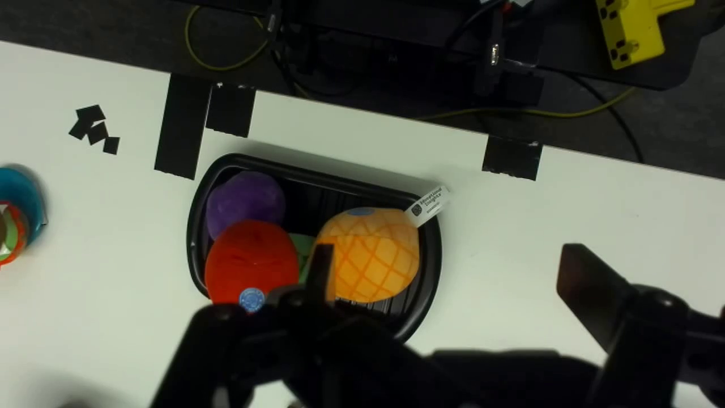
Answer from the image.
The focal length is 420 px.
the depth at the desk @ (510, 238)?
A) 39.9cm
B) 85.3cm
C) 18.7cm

A)

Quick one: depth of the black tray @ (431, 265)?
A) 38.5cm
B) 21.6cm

A)

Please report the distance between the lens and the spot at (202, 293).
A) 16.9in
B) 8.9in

A)

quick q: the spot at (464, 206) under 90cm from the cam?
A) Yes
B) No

A)

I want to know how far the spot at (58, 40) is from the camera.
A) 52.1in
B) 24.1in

A)

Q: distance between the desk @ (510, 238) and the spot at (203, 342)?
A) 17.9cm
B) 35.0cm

B)

